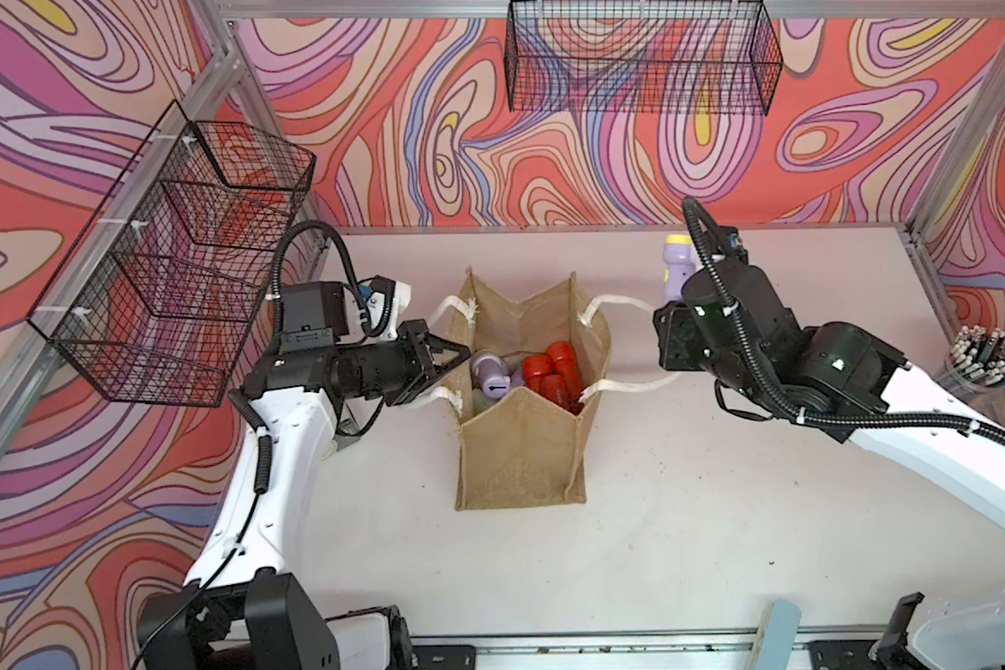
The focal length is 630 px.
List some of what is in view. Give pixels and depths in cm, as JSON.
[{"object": "burlap tote bag", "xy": [531, 450], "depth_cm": 81.3}, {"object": "cup of pens", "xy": [985, 355], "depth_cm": 86.4}, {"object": "grey blue bar", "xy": [781, 616], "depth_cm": 77.3}, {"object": "small green white device", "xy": [337, 443], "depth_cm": 91.5}]
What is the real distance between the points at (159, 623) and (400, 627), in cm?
33.4
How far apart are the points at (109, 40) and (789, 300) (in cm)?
103.8
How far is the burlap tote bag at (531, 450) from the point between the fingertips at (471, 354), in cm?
14.8
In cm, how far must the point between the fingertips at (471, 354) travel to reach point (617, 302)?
20.0
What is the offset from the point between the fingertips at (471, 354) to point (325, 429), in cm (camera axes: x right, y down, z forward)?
-8.3, 4.2, -23.4
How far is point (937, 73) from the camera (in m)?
1.011
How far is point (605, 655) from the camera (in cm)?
78.4
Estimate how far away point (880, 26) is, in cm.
95.8
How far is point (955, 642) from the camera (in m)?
0.581
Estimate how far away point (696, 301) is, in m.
0.511
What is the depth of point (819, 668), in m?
0.753
